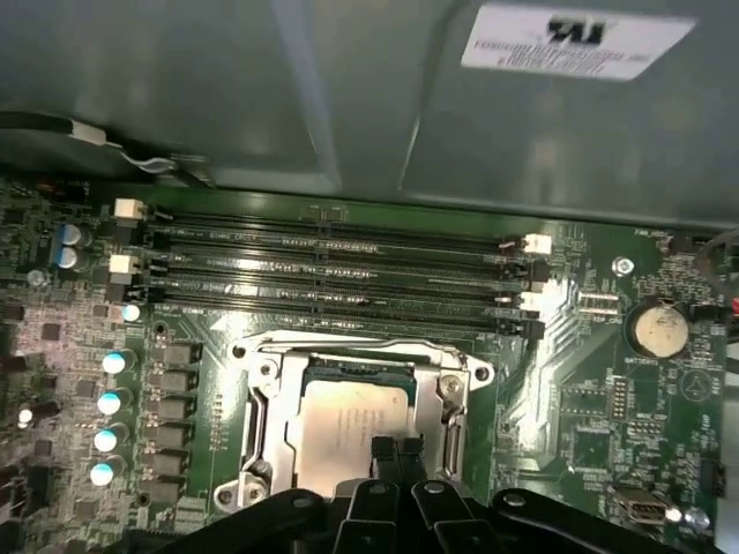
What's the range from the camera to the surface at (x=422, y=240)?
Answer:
Approx. 0.177 m.
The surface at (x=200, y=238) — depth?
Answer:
Approx. 0.177 m.
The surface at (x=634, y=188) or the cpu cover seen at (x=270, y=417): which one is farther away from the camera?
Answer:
The cpu cover seen at (x=270, y=417).
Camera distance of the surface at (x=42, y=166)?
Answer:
Approx. 0.167 m.
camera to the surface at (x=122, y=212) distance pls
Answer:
Approx. 0.162 m.
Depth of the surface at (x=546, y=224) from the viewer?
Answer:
Approx. 0.179 m.
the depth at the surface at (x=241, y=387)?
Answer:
Approx. 0.176 m.
